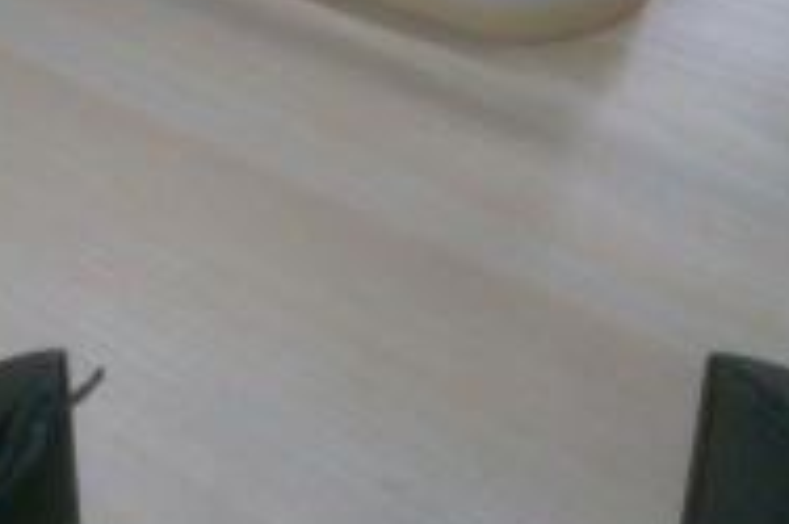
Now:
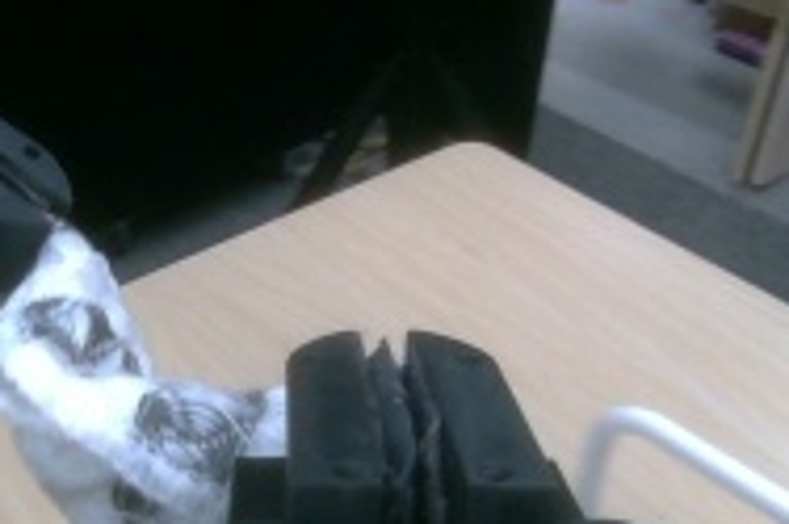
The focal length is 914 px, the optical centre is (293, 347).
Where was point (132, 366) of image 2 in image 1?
moved
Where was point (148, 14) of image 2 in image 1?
out of view
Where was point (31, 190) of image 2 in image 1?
moved
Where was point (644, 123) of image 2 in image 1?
out of view
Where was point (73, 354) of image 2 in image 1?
moved
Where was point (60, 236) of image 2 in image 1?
moved
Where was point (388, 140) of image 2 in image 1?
out of view
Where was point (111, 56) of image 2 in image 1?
out of view
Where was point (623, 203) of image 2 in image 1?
out of view
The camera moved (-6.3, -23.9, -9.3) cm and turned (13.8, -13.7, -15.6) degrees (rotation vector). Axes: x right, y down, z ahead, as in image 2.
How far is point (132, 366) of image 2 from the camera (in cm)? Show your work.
In image 1: it moved, so can't triangulate
Depth ~ 13.8 cm
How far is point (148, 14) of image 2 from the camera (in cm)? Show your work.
In image 1: out of view, so can't triangulate
Depth ~ 126.8 cm
